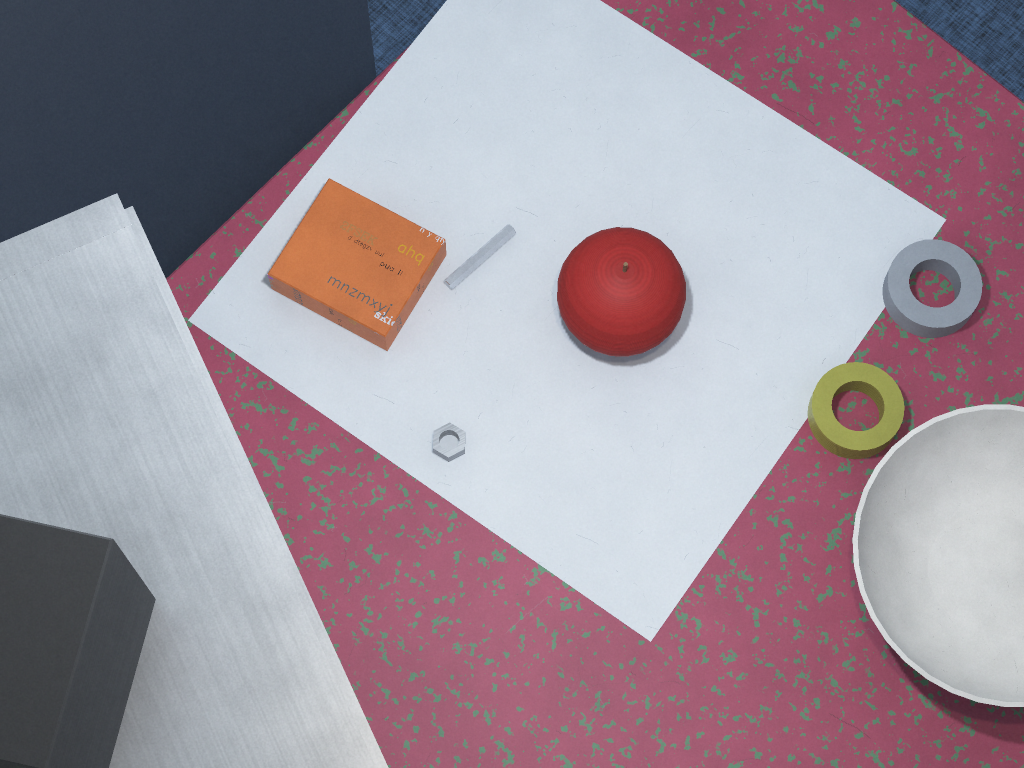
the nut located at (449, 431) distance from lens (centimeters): 130
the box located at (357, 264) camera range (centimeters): 131
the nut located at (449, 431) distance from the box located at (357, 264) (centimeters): 12
